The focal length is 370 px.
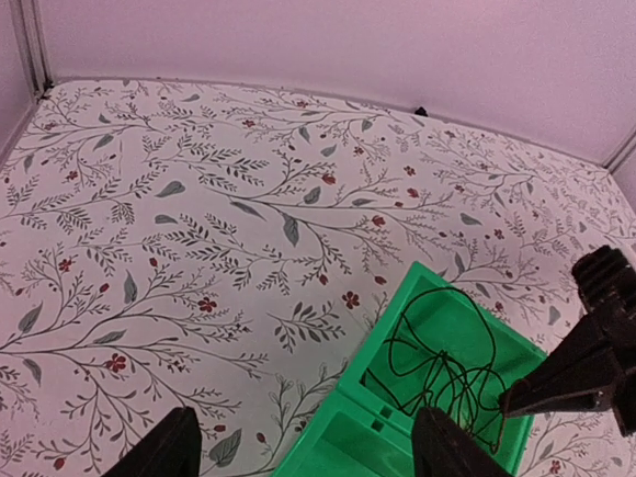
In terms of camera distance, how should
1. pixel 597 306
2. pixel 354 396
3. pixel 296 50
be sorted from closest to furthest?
1. pixel 597 306
2. pixel 354 396
3. pixel 296 50

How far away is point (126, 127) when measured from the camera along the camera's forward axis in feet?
1.301

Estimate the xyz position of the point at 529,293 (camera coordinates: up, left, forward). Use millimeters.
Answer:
(-65, -253, 397)

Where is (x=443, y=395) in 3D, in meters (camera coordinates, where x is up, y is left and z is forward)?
(-0.136, -0.110, 0.295)

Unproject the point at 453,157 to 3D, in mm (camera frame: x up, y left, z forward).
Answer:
(118, -198, 514)

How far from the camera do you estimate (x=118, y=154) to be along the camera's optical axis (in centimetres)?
37.0

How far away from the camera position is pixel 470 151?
539 mm

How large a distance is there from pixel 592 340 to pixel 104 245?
384mm

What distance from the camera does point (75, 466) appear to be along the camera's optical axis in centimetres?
19.5

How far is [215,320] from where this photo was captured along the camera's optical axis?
0.294m

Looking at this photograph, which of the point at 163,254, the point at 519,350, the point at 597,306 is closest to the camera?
the point at 597,306

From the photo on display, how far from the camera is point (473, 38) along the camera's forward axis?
48.3 cm

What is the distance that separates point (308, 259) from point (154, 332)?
0.155 meters

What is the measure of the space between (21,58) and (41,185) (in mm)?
253

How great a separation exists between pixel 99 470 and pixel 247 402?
126 millimetres

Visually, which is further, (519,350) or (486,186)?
(486,186)

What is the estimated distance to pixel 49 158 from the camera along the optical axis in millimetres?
343

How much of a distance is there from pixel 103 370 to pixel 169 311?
7.4 centimetres

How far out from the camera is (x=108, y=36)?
41.9cm

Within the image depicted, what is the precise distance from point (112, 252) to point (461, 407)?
341 mm

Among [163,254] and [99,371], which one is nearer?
[99,371]

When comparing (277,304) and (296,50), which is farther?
(296,50)

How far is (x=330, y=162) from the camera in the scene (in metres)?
0.439
